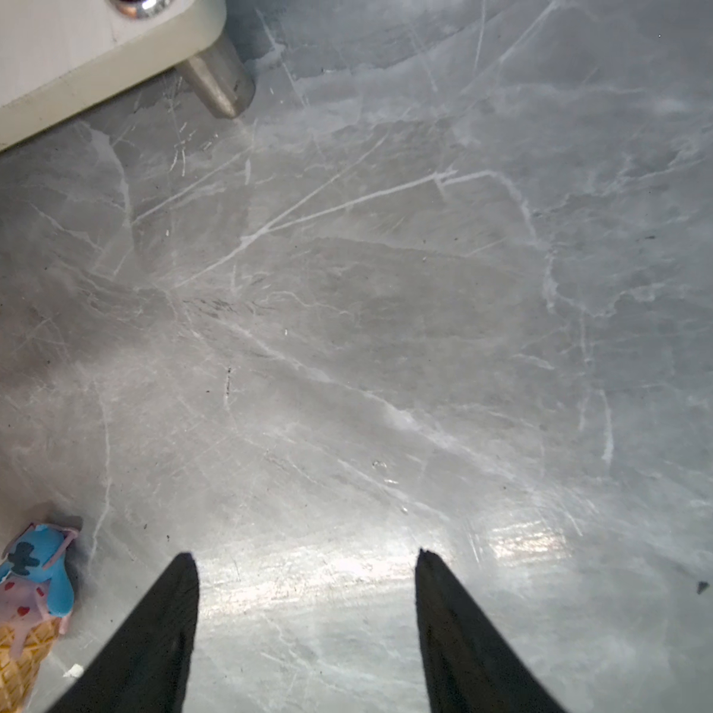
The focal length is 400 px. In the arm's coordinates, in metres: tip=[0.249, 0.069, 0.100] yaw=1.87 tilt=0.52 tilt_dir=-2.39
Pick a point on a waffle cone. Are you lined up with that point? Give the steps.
Waffle cone: pixel (8, 677)
Spot straight below the gripper: (349, 464)
Gap right in the image ≈ -0.156 m
Gap up in the image ≈ -0.094 m
Image right, in the arm's axes = (cos(yaw), sin(yaw)) = (cos(1.87), sin(1.87)) = (-0.295, 0.956)
Image up, in the arm's axes = (-sin(yaw), cos(yaw)) = (-0.956, -0.295)
Move = gap right × image right + gap up × image up = -0.156 × (-0.295, 0.956) + (-0.094) × (-0.956, -0.295) = (0.136, -0.121) m
Target = tip + move = (0.249, 0.069) + (0.136, -0.121) = (0.385, -0.052) m
Length of the move = √(0.136² + (-0.121)²) = 0.182 m
Lined up (within 0.02 m)? 0.182 ≥ 0.02, so no
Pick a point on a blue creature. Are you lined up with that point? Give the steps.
Blue creature: pixel (35, 551)
Spot straight below the gripper: (349, 464)
Gap right in the image ≈ -0.151 m
Gap up in the image ≈ -0.044 m
Image right, in the arm's axes = (cos(yaw), sin(yaw)) = (cos(1.87), sin(1.87)) = (-0.295, 0.956)
Image up, in the arm's axes = (-sin(yaw), cos(yaw)) = (-0.956, -0.295)
Move = gap right × image right + gap up × image up = -0.151 × (-0.295, 0.956) + (-0.044) × (-0.956, -0.295) = (0.087, -0.131) m
Target = tip + move = (0.249, 0.069) + (0.087, -0.131) = (0.336, -0.062) m
Length of the move = √(0.087² + (-0.131)²) = 0.157 m
Lined up (within 0.02 m)? 0.157 ≥ 0.02, so no
